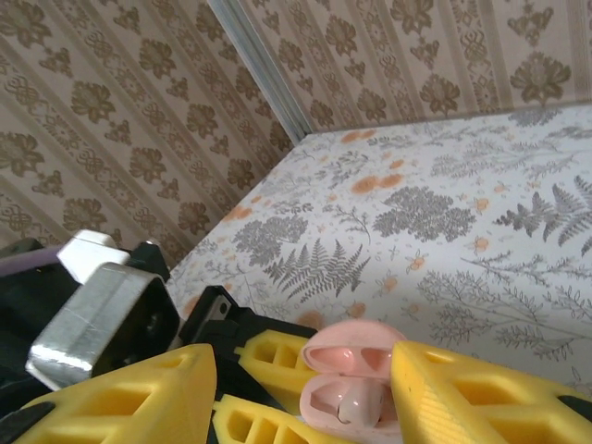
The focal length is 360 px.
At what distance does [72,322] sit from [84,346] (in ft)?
0.04

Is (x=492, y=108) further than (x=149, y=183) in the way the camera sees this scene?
No

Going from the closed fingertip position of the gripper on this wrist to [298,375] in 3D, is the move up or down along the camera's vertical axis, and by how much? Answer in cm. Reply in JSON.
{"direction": "down", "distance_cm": 3.1}

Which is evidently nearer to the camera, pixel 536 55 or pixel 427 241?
pixel 427 241

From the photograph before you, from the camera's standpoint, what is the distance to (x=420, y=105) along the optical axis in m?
0.61

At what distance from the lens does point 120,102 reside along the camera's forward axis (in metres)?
0.63

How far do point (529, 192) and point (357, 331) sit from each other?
317 mm

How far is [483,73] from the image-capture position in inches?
19.99

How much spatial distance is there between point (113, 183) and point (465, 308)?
0.60 metres

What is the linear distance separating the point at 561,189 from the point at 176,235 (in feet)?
2.06

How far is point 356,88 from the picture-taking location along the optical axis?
0.68 metres

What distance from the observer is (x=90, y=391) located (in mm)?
67

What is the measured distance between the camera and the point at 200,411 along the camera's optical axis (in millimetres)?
81

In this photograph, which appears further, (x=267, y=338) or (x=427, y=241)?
(x=427, y=241)

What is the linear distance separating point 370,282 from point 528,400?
32.5 centimetres

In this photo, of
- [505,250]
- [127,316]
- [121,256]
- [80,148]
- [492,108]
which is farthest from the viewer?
[80,148]

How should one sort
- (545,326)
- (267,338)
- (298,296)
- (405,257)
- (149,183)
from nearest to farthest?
(267,338), (545,326), (405,257), (298,296), (149,183)

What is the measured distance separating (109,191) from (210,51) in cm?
34.0

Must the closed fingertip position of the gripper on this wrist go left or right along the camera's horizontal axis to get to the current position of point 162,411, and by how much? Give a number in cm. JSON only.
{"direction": "left", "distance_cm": 2.5}

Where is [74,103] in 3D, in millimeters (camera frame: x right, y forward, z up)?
(-370, 589, 196)

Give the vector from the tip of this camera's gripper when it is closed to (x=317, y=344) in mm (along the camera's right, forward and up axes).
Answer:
(6, 49, -13)

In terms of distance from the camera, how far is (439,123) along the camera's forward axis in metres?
0.55

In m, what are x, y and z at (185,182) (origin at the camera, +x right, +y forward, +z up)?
(-0.226, 0.721, 0.078)

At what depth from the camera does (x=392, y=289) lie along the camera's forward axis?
14.18 inches

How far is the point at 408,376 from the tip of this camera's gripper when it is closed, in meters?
0.03

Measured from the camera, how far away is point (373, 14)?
0.55m

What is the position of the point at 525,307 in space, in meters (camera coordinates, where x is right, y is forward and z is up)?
(0.178, 0.280, -0.067)
